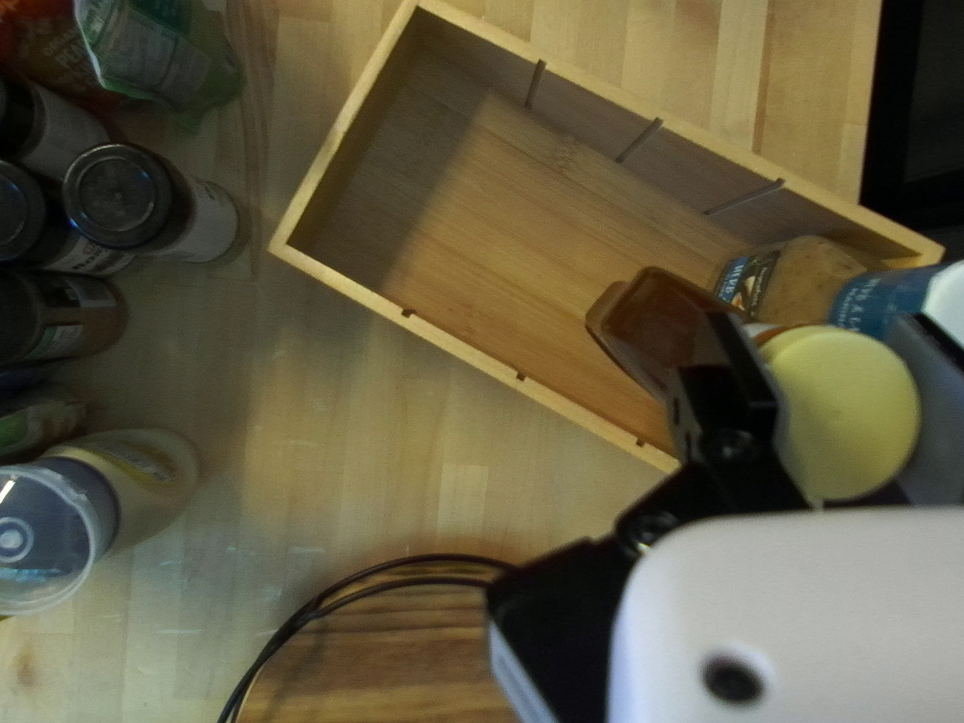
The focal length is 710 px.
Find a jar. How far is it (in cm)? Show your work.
Pixel: (151, 211)
Edge pixels: (142, 253), (160, 156)
Size in pixels = sqrt((160 - 142)^2 + (253 - 156)^2) = 99 px
True size: about 4.1 cm
Depth = focal length * true size / size in pixels = 710 * 4.1 / 99 = 29.4 cm
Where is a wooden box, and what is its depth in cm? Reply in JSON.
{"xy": [504, 184], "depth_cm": 40.2}
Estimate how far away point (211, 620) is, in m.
0.405
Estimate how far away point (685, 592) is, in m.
0.073
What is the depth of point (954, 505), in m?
0.127
